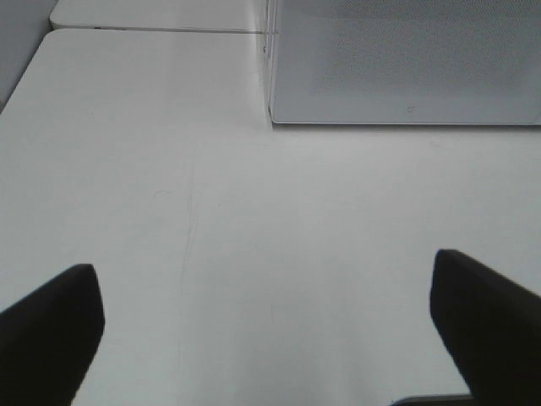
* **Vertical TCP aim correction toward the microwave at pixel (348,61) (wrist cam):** Up.
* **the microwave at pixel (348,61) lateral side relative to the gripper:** Right.
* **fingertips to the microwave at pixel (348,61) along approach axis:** 14.8 inches.
